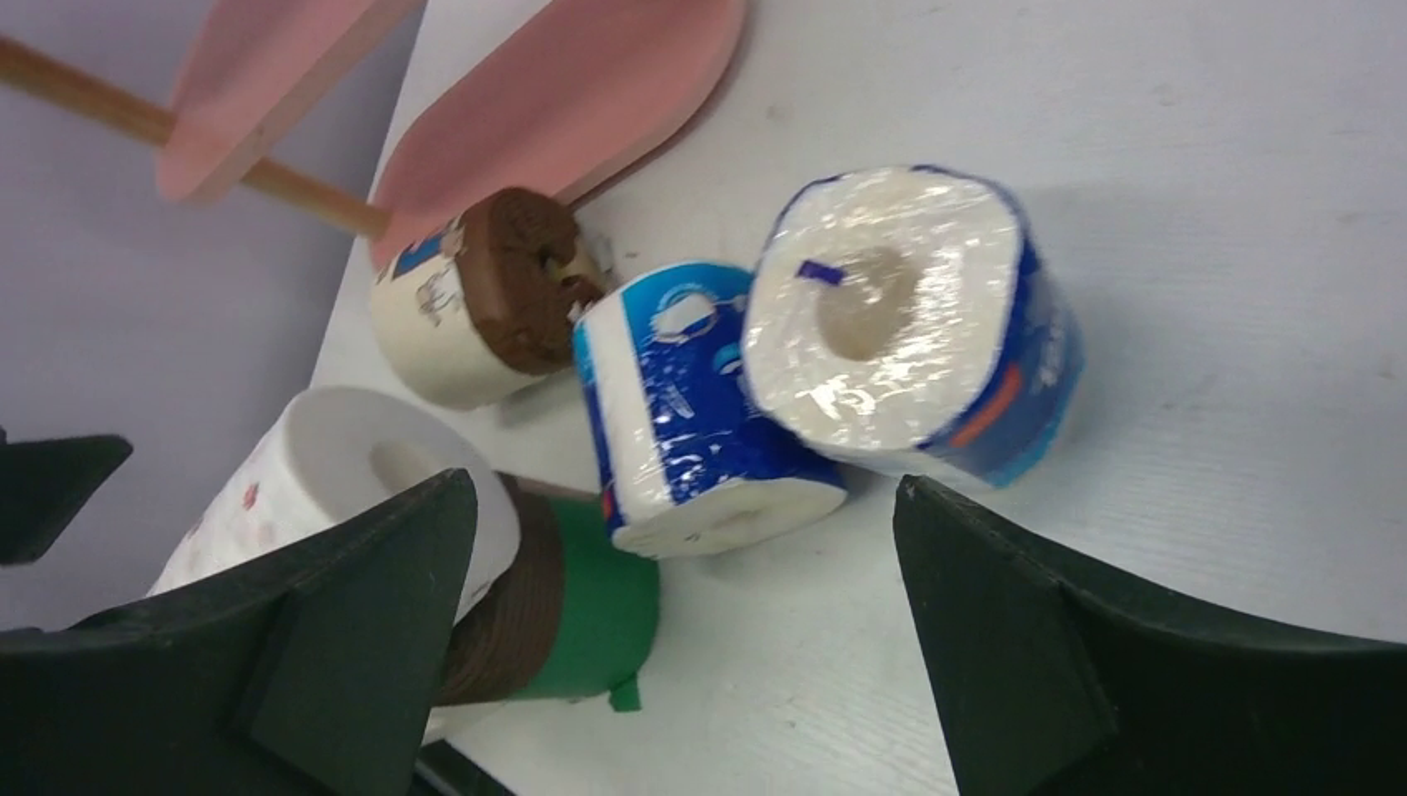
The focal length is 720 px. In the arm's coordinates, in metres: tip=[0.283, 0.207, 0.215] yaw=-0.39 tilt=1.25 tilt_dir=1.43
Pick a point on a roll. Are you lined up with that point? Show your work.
Roll: at (715, 481)
Going straight down, the gripper lands at: (976, 553)
Gap right in the image ≈ -0.070 m
Gap up in the image ≈ 0.024 m
Image right, in the arm's axes = (cos(yaw), sin(yaw)) = (cos(-0.39), sin(-0.39)) = (0.925, -0.380)
Image up, in the arm's axes = (-sin(yaw), cos(yaw)) = (0.380, 0.925)
Move = gap right × image right + gap up × image up = -0.070 × (0.925, -0.380) + 0.024 × (0.380, 0.925) = (-0.056, 0.049) m
Target = tip + move = (0.283, 0.207) + (-0.056, 0.049) = (0.227, 0.256) m
Distance to move = √((-0.056)² + 0.049²) = 0.074 m
Lined up (within 0.02 m)? 0.074 ≥ 0.02, so no
